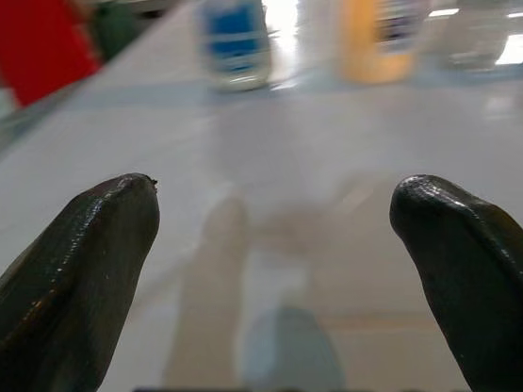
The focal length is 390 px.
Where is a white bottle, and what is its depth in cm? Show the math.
Position in the image: (235, 39)
Opposite edges: (198, 21), (263, 11)
Apparent size = sqrt((263 - 198)**2 + (21 - 11)**2) = 66 px
True size ~ 4.6 cm
Depth = focal length * true size / apparent size = 390 * 4.6 / 66 = 27.2 cm
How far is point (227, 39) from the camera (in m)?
0.271
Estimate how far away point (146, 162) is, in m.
0.233
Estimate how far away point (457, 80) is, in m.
0.273
